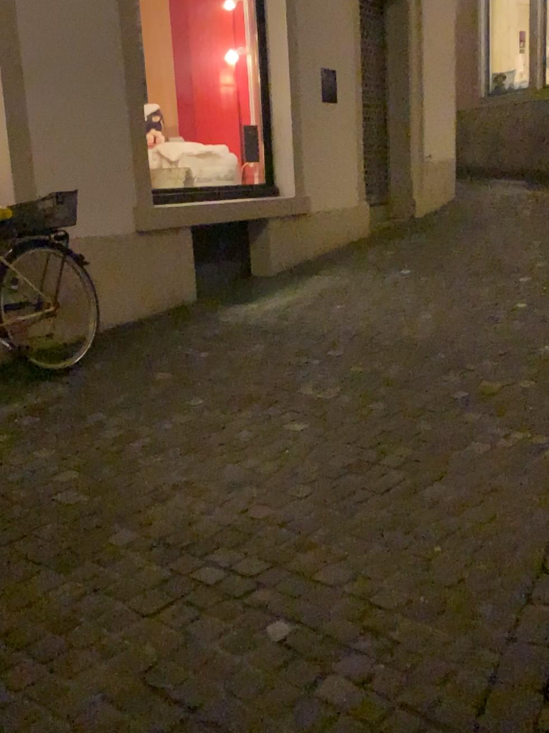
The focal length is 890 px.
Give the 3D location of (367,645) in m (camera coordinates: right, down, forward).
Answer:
(0.24, 0.72, 2.31)

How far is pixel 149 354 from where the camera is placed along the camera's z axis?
4995 mm

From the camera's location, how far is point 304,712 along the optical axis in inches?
81.5

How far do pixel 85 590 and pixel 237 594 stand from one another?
452mm

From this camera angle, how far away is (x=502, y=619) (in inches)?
93.5

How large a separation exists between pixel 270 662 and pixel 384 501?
95 centimetres

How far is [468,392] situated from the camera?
13.5 ft

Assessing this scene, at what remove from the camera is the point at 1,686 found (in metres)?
2.22

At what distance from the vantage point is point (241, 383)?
439cm

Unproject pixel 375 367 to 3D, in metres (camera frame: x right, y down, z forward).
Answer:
(0.52, 0.00, 4.55)

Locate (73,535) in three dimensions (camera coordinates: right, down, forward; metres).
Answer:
(-0.66, 0.56, 2.95)

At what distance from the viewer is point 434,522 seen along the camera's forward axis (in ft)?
9.58

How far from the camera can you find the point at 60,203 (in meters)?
4.90

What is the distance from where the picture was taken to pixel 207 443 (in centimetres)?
366
